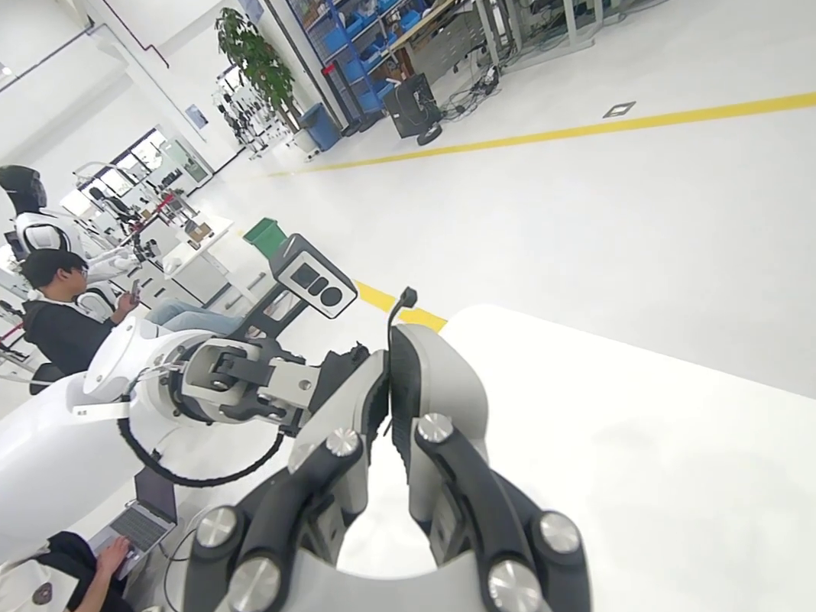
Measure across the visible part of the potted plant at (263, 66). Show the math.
Physical size ≈ 48.8 cm
Endpoints: (248, 80), (277, 54)
Size in pixels = √((277 − 248)² + (80 − 54)²) = 39 px
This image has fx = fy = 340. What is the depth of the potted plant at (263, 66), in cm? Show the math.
Depth = focal length × physical size ÷ size in pixels = 340 × 48.8 ÷ 39 = 425.4 cm
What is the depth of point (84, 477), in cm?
25.7
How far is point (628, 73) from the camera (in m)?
2.158
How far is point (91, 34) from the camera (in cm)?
455.3
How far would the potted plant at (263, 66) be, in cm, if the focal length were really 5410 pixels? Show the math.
Depth = focal length × physical size ÷ size in pixels = 5410 × 48.8 ÷ 39 = 6769.4 cm
